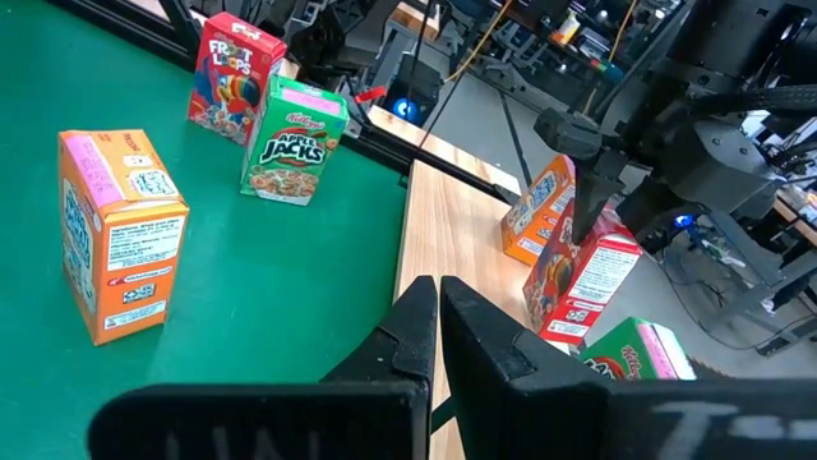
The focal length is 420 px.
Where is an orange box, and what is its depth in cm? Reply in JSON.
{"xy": [123, 208], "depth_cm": 20.9}
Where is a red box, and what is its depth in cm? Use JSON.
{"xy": [243, 53], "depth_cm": 42.3}
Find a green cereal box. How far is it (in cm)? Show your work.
Position in the image: (304, 115)
Edges: (253, 131), (328, 156)
Span in the image = √((328 − 253)² + (156 − 131)²) = 79 px
Actual span ≈ 7.4 cm
Depth = focal length × actual span / span in the image = 420 × 7.4 / 79 = 39.3 cm
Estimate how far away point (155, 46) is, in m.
0.534
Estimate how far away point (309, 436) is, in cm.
3.5
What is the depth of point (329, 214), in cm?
47.5
